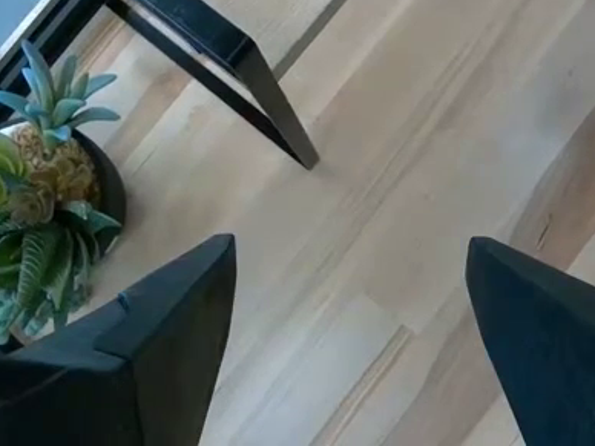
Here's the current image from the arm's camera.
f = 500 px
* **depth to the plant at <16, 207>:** 24.0 centimetres
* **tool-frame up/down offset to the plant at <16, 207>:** 4.2 centimetres down
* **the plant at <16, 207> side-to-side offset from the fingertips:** 15.6 centimetres left
